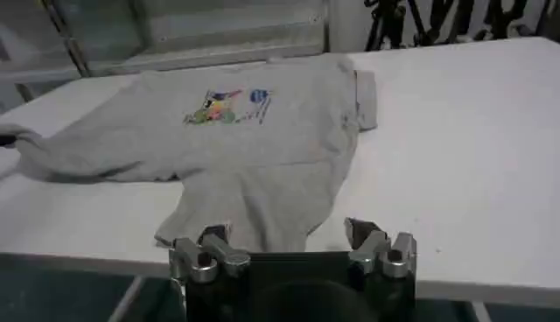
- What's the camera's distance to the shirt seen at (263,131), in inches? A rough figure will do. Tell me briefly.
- The shirt seen at (263,131) sits 17in from the camera.
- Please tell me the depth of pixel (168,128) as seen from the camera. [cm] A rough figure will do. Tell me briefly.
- Pixel (168,128) sits 49cm from the camera.
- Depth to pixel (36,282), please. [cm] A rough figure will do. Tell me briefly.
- The estimated depth of pixel (36,282) from the camera is 114cm.
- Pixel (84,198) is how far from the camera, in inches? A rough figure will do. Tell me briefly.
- The z-distance from the camera to pixel (84,198) is 14in.
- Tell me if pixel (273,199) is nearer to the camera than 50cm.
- yes
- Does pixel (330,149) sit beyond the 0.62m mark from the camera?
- no
